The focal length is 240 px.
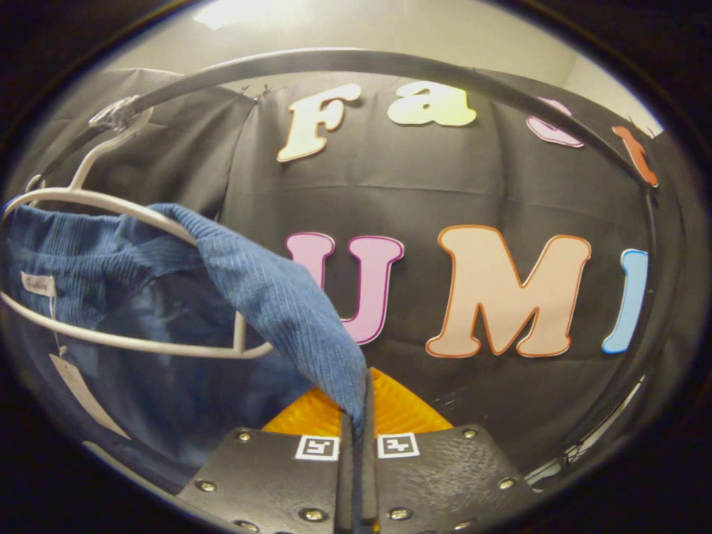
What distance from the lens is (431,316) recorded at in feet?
1.501

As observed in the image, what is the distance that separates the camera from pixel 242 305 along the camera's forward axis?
8.9cm

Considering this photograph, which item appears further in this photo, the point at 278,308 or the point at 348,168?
the point at 348,168

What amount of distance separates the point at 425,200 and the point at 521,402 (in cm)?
59.1

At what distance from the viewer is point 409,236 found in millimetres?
483

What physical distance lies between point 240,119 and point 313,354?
1.156 meters

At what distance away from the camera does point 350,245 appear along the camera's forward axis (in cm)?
53.0

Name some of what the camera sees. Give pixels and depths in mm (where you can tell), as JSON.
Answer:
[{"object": "blue garment", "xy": [265, 297], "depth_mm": 91}, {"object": "rail", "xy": [361, 63]}, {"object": "white hanger", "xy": [134, 206]}]

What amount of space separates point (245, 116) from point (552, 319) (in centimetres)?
135.9

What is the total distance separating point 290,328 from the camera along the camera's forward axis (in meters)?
0.091

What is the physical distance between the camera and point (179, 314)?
0.106m

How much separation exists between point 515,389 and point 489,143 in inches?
25.91

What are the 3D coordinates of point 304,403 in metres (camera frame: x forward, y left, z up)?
(0.086, 0.023, -0.068)

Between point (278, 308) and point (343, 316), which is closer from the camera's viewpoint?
point (278, 308)

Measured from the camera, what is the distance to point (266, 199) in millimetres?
661

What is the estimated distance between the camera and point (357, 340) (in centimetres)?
51.9

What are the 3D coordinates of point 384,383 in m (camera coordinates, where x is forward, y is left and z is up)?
(0.106, -0.015, -0.067)

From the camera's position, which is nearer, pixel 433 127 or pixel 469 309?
pixel 469 309
